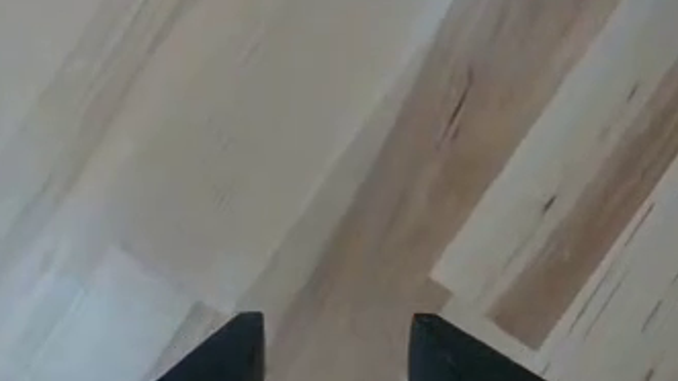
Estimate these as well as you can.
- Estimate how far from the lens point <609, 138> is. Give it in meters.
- About 0.220 meters
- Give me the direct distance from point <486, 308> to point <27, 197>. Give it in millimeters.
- About 150 millimeters
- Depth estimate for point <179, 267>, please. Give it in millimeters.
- About 206 millimeters
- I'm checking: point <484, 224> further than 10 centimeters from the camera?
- Yes
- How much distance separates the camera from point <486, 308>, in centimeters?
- About 21.7 centimeters
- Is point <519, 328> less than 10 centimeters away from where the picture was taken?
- No
